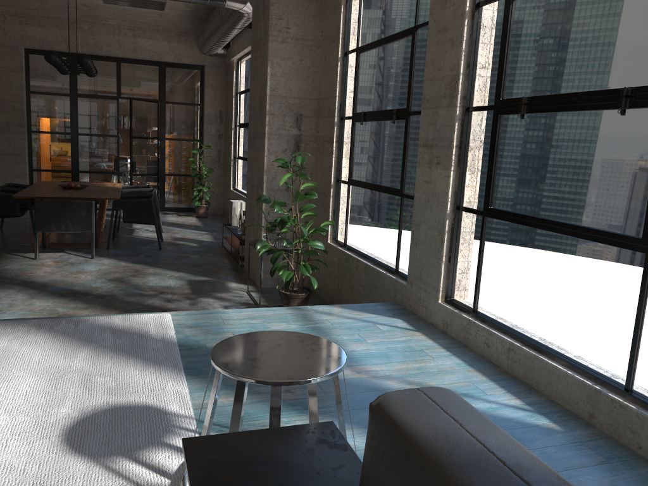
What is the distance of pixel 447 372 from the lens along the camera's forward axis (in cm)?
301

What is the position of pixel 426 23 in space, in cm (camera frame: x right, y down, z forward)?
(73, -157, 402)

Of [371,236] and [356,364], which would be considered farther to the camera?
[371,236]

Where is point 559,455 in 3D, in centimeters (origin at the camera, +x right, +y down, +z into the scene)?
(94, 85, 224)

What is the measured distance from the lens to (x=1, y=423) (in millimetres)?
2223

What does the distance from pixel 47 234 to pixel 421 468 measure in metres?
7.98

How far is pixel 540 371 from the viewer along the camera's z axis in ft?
9.27

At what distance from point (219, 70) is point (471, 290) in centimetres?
967

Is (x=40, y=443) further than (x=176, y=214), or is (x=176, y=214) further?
(x=176, y=214)

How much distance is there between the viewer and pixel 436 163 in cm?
377

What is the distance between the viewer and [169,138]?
11.9 m

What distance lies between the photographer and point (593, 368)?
2.60 m

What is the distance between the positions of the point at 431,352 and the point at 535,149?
1277 millimetres

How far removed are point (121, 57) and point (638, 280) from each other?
1115 centimetres

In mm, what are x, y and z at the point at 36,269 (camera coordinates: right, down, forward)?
(-3347, 313, 6530)

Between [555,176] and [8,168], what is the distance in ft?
35.7

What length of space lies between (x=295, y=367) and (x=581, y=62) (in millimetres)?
2025

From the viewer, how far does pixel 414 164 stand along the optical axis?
4.22 metres

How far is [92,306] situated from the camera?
527 centimetres

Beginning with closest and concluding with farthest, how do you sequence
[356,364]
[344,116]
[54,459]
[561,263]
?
[54,459] < [561,263] < [356,364] < [344,116]

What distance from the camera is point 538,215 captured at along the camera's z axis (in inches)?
116

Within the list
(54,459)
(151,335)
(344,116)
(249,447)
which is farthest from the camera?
(344,116)
